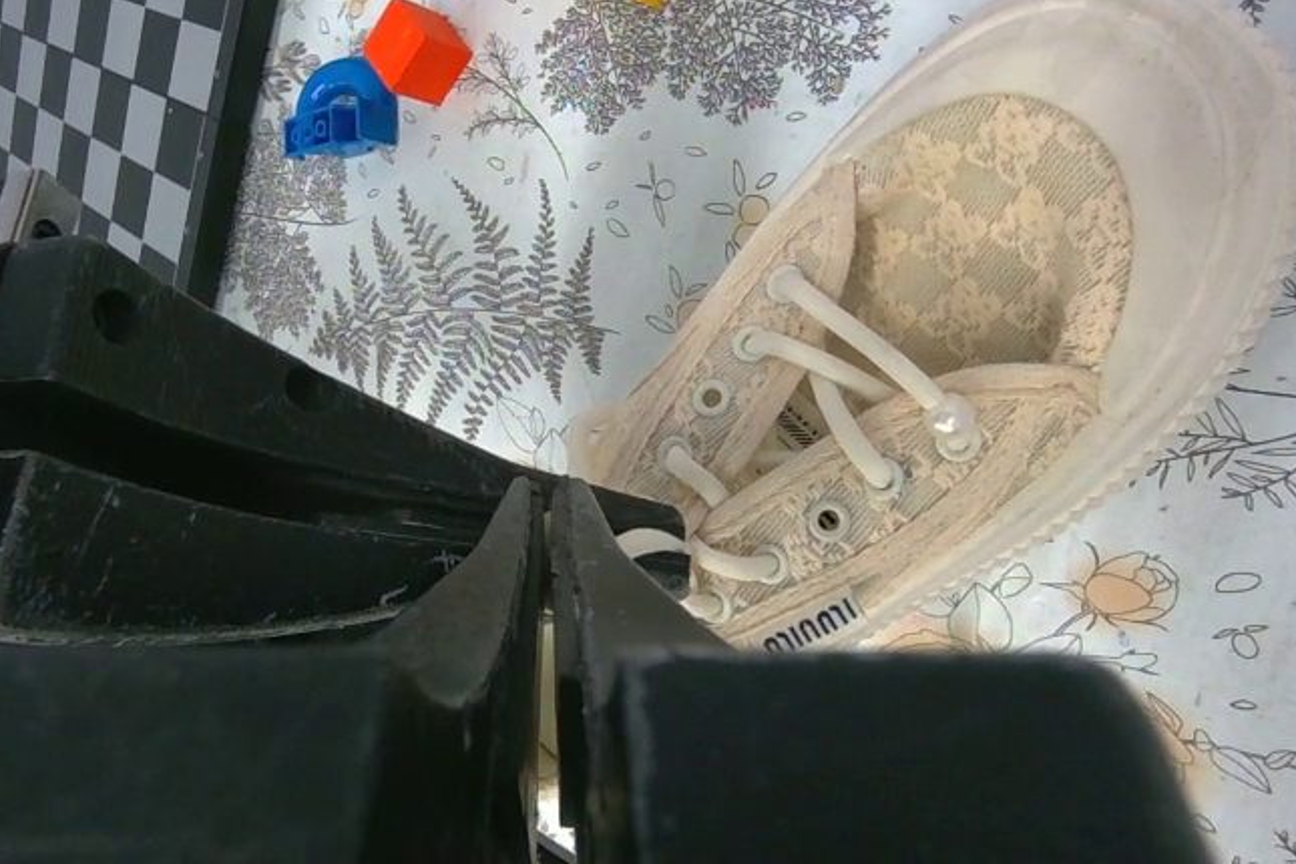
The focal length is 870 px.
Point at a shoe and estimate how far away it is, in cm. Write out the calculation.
Position in the image: (981, 312)
Endpoints: (815, 163), (1129, 477)
Span in pixels = √((1129 - 815)² + (477 - 163)²) = 444 px
Physical span ≈ 9.6 cm
Depth = focal length · physical span / span in pixels = 870 · 9.6 / 444 = 18.8 cm
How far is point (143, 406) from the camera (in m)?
0.117
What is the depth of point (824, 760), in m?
0.031
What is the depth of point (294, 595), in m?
0.128
